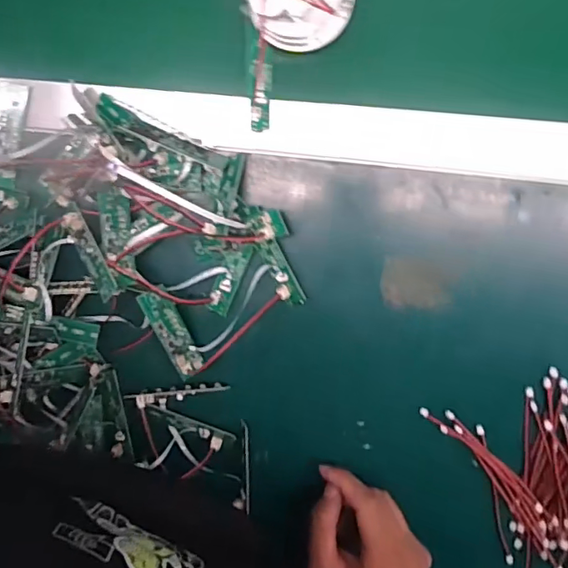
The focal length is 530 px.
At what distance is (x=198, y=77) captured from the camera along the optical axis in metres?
0.557

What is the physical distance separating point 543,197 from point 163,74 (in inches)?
15.32

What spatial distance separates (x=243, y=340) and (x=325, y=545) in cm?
15.6

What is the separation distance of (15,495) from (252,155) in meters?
0.319

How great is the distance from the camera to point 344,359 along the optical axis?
16.72 inches

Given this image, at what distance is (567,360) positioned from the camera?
403 mm

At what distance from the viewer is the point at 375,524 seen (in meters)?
0.384

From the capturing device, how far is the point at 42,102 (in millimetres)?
423

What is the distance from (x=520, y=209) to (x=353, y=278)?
128 millimetres

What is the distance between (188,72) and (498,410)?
0.436 metres

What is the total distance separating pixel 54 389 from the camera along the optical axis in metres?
0.441

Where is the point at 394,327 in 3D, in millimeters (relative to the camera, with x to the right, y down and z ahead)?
(84, 32, 417)

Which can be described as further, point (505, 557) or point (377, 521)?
point (505, 557)

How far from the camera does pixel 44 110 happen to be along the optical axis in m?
0.426

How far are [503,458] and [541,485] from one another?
0.032m

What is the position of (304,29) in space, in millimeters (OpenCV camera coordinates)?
(14, -173, 351)

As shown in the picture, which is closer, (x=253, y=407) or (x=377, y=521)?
(x=377, y=521)

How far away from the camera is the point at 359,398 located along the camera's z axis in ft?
1.400

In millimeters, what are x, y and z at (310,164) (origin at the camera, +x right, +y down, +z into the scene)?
(20, -91, 399)

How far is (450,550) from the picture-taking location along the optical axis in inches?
16.33
